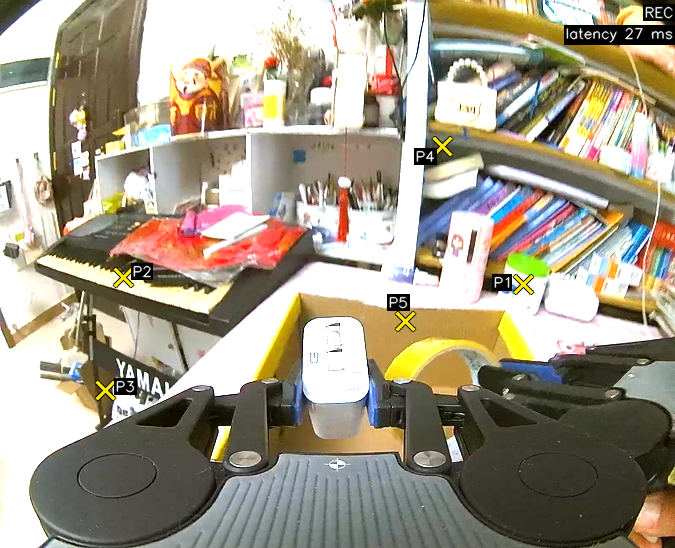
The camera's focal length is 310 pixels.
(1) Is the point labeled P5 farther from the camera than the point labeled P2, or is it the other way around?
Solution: the point labeled P2
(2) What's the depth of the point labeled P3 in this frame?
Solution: about 101 cm
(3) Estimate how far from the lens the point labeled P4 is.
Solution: about 64 cm
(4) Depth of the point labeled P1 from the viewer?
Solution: about 50 cm
